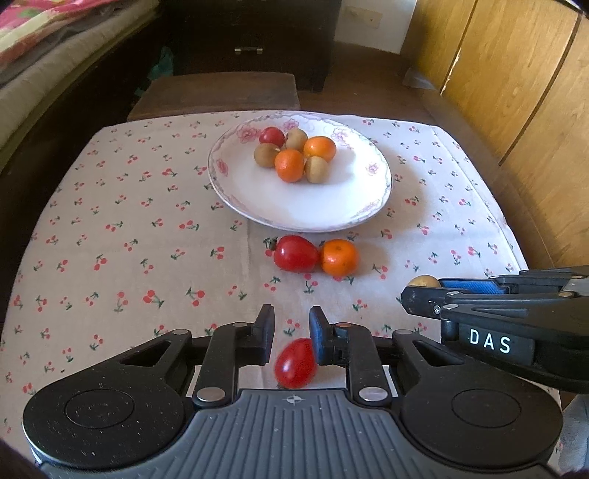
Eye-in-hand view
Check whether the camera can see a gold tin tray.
no

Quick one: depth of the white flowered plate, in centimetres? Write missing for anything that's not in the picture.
26.7 centimetres

